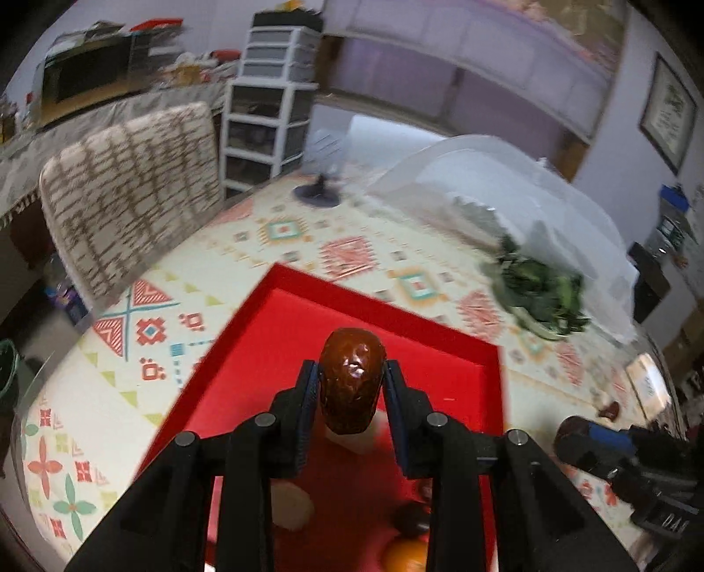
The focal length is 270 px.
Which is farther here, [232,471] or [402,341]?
[402,341]

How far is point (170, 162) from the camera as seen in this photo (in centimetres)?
38.3

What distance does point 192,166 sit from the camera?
44.8cm

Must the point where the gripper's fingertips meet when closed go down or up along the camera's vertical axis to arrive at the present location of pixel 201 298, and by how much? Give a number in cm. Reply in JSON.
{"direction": "up", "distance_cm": 3.4}

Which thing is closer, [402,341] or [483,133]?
[402,341]

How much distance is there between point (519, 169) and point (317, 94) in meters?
1.256

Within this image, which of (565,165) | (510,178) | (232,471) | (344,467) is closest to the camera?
(232,471)

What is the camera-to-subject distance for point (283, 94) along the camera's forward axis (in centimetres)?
96.6

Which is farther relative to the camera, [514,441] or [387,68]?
[387,68]

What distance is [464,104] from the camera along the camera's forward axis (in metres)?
1.083

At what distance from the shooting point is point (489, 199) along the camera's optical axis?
47.7 centimetres

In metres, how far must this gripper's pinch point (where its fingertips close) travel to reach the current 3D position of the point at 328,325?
0.115

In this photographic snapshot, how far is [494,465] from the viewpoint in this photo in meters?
0.060

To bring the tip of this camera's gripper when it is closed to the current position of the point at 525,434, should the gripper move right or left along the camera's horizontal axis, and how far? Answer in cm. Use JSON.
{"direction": "right", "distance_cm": 5.4}

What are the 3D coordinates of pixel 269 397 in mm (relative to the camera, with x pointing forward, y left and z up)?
(184, 60, -74)

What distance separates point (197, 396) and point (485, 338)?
0.299 meters

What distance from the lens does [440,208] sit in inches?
17.08

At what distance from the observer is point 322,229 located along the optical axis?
1.173 ft

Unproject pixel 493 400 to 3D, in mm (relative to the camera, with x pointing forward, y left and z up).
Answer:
(208, -128, -94)

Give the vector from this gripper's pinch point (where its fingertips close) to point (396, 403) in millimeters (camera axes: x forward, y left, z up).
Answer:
(-40, -17, -3)

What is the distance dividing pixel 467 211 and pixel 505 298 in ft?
0.772

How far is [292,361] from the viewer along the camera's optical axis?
211mm

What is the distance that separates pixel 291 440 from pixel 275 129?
4.520ft

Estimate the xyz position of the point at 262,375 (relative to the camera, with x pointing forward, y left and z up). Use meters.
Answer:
(0.195, 0.068, -0.061)

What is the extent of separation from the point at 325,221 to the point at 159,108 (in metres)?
1.064

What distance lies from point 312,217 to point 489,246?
1.000ft

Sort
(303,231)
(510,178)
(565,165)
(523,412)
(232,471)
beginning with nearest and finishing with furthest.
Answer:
(232,471), (523,412), (303,231), (510,178), (565,165)
